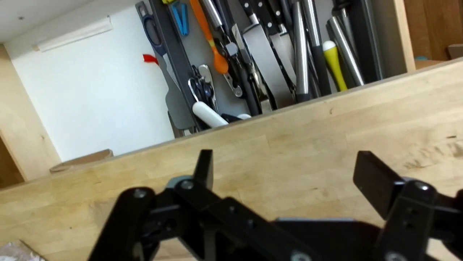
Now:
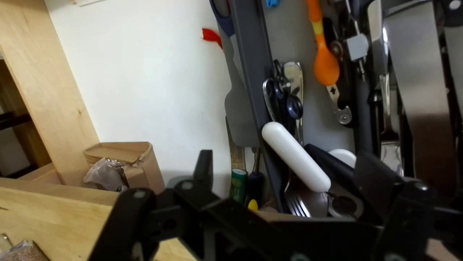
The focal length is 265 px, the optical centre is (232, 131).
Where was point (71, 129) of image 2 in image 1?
[37, 151]
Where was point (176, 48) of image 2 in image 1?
[125, 71]
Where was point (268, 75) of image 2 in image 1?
[190, 76]
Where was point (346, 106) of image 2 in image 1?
[238, 86]
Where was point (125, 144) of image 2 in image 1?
[88, 155]
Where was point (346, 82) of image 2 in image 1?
[234, 71]
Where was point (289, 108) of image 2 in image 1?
[206, 91]
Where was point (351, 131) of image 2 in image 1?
[244, 101]
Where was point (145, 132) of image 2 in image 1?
[104, 141]
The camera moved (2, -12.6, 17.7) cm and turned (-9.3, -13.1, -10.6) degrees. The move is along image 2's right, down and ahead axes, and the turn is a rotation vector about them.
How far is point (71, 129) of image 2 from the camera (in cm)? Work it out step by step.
Same point in image 1: (37, 151)
Lens distortion: small
Corrected for the turn = (37, 151) rotated by (9.3, 13.1, 10.6) degrees = (120, 81)
Parallax in x = 120 - 71 = 49 px
Pixels from centre = 120 - 232 = -112 px
Depth = (focal length * move right - pixels from centre * move ahead) / parallax = (265 * 2 - (-112) * 17.7) / 49 = (530 - (-1982.4)) / 49 = 2512.4 / 49 = 51.3 cm
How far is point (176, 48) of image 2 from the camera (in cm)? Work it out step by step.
Same point in image 1: (125, 71)
Lens distortion: small
Corrected for the turn = (125, 71) rotated by (9.3, 13.1, 10.6) degrees = (203, 15)
Parallax in y = 15 - 48 = -33 px
Pixels from centre = 15 - 131 = -116 px
Depth = (focal length * move down - pixels from centre * move ahead) / parallax = (265 * (-12.6) - (-116) * 17.7) / (-33) = (-3339 - (-2053.2)) / (-33) = -1285.8 / (-33) = 39.0 cm
